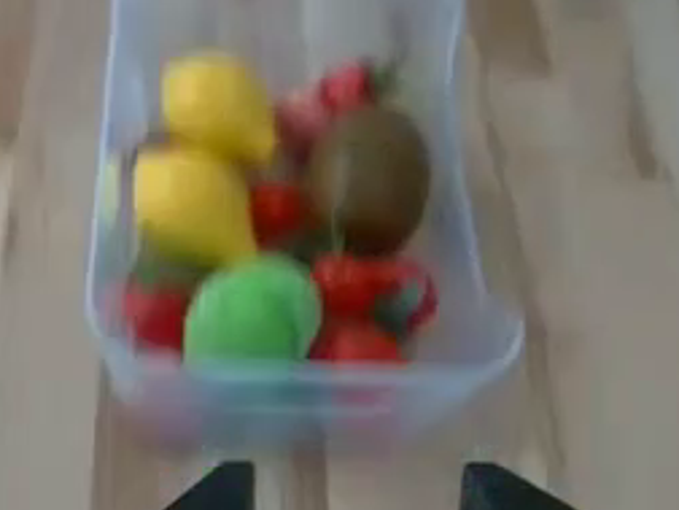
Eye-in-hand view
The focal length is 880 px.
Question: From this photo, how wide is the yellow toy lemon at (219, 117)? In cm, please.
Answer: 4 centimetres

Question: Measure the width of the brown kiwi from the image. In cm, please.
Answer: 5 centimetres

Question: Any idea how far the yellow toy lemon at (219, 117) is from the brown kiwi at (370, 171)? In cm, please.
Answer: 7 centimetres

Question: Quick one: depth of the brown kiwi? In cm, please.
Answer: 34 centimetres

